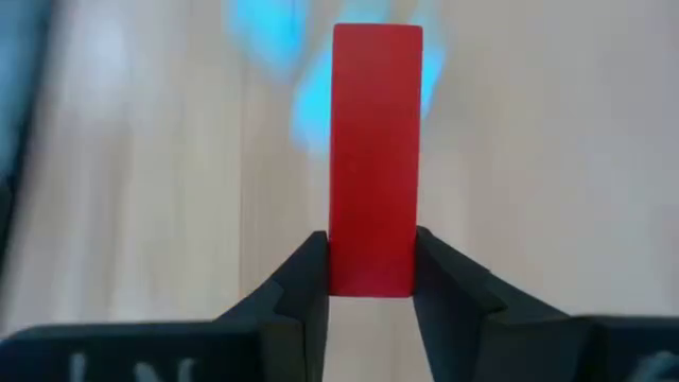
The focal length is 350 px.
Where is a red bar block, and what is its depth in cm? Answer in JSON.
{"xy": [375, 149], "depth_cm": 9.5}
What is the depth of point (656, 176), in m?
0.193
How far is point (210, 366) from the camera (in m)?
0.036
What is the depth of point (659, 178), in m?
0.192
